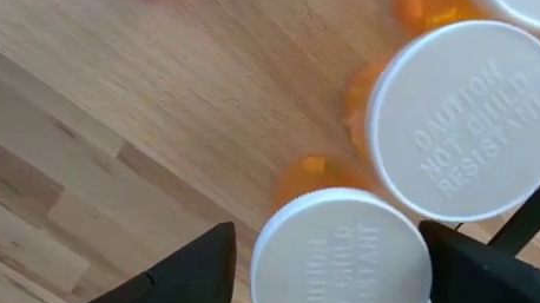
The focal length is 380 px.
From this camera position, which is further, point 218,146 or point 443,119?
point 218,146

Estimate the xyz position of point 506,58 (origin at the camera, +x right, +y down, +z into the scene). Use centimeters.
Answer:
(5.1, -2.0, 7.9)

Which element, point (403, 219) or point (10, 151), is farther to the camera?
point (10, 151)

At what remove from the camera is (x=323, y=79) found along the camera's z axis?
0.481 ft

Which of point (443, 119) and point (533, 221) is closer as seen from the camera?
point (443, 119)

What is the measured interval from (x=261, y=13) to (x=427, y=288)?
0.109 metres

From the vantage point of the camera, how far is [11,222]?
12.56 inches

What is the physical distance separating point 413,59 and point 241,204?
0.315ft

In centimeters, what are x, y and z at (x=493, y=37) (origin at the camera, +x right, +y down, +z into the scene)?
(4.7, -2.4, 7.8)

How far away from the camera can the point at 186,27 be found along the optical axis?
145mm

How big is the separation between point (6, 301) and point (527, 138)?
15.71 inches

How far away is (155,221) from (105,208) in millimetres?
40

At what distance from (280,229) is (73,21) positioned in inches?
4.49

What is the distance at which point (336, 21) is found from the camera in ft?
0.469

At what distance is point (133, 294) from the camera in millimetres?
65

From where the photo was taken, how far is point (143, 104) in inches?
5.92

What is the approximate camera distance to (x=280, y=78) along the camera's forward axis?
0.147 m

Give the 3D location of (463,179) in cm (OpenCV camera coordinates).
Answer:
(4.5, 0.6, 8.4)

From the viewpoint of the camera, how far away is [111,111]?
0.496 feet

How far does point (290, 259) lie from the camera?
9.0cm

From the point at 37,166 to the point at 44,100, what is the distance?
0.172 feet

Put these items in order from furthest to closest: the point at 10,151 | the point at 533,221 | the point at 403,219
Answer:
the point at 10,151 → the point at 533,221 → the point at 403,219

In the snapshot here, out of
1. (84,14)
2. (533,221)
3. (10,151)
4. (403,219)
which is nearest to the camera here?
(403,219)
